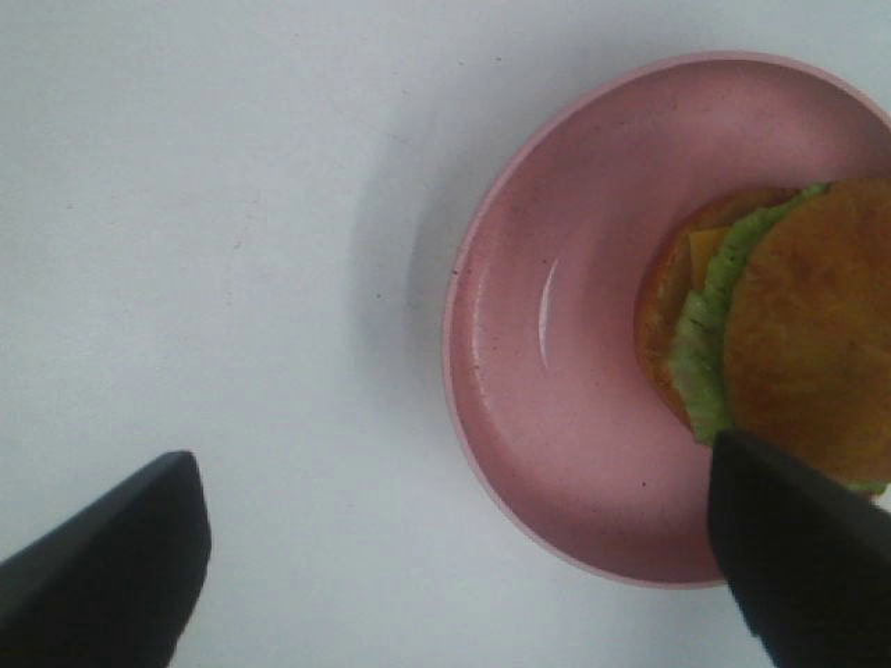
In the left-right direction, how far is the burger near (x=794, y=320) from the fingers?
right 10.3 cm
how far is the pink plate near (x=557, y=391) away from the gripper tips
15.0 cm
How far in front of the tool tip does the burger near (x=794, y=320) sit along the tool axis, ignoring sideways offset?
8.6 cm
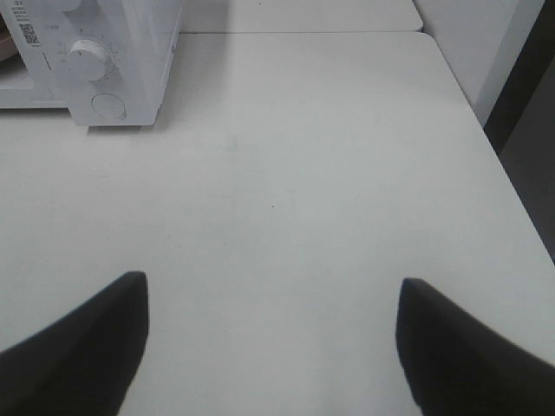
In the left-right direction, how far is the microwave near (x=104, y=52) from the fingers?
left 16.3 cm
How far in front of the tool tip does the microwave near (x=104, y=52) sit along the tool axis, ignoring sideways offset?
35.1 cm
